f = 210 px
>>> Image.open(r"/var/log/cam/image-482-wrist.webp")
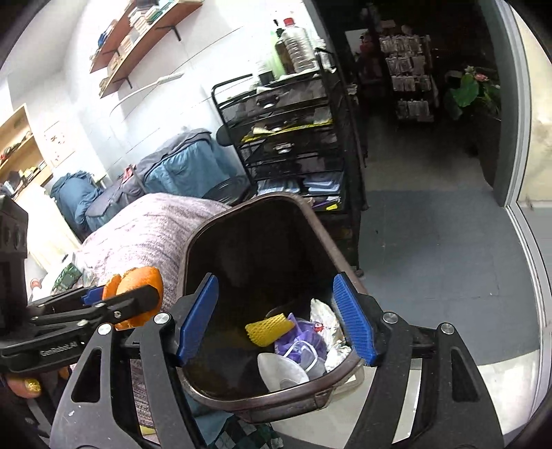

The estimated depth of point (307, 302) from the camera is 49.6 centimetres.
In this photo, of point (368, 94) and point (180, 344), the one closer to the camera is point (180, 344).
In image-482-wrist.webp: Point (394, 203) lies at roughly 113.8 centimetres from the camera.
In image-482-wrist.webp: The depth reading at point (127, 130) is 152.5 centimetres.
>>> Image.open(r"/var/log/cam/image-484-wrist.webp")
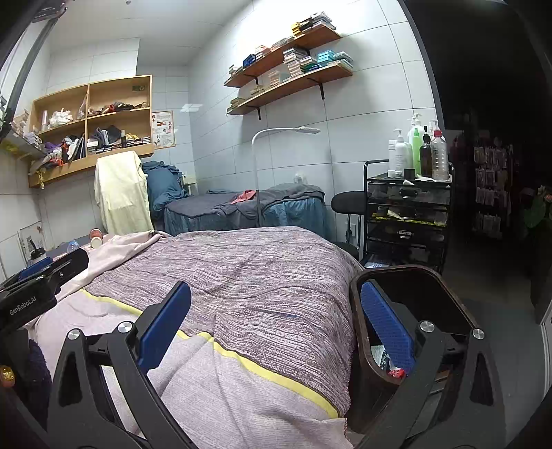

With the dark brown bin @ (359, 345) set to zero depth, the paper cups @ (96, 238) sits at 54.7 centimetres.
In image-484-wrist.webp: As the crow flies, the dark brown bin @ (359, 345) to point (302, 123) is 150.0 centimetres.
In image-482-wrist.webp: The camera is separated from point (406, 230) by 95.8 centimetres.
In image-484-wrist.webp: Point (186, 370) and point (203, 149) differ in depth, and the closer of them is point (186, 370).
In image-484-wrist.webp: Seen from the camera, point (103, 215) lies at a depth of 127.8 centimetres.
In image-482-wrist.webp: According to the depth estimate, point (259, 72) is 58.0 centimetres from the camera.
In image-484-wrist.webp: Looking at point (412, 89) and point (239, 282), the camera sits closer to point (239, 282).
